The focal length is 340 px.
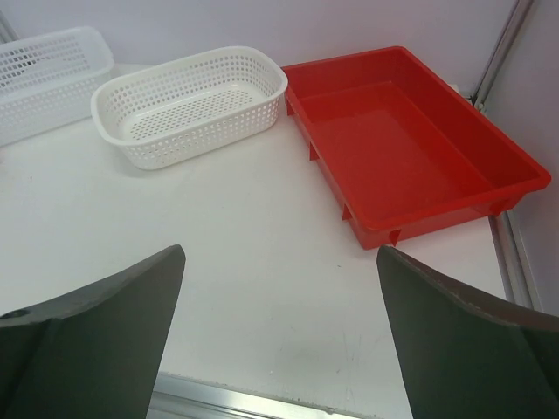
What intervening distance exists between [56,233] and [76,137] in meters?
0.258

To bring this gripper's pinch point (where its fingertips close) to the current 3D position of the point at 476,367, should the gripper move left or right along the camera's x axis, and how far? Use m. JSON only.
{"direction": "right", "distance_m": 0.044}

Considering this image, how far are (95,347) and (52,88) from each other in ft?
2.407

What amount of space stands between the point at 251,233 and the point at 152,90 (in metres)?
0.424

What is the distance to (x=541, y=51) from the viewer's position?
0.576 meters

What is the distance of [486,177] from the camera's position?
57.5 cm

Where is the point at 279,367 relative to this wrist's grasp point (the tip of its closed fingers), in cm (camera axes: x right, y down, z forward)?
(0.1, 16.6, 25.5)

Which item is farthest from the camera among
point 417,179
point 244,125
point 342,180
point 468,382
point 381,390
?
point 244,125

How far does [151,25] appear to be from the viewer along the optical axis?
80.9 cm

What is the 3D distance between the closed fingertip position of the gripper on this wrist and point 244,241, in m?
0.377

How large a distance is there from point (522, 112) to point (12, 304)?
0.881 metres

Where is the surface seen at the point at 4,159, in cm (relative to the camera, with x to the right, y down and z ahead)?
(-54.9, -10.9, 67.1)

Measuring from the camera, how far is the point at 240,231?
1.748 feet

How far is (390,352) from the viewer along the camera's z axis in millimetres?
411

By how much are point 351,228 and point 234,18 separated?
0.562 m

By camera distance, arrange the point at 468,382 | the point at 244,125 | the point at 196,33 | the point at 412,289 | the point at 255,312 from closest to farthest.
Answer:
1. the point at 468,382
2. the point at 412,289
3. the point at 255,312
4. the point at 244,125
5. the point at 196,33

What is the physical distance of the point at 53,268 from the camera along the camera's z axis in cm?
50.4

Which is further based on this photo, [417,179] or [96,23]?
[96,23]

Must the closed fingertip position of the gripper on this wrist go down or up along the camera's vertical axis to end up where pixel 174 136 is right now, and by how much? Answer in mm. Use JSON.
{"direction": "up", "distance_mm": 148}

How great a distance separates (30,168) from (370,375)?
2.302ft

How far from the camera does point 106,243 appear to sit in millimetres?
529

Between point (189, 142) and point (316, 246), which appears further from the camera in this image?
point (189, 142)

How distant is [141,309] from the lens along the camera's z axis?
0.350ft

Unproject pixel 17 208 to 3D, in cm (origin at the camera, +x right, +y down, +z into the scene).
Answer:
(-45.7, -1.1, 58.7)

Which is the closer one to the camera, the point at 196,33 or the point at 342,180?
the point at 342,180

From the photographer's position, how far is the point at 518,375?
61mm

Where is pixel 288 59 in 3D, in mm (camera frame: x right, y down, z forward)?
(19, -372, 816)
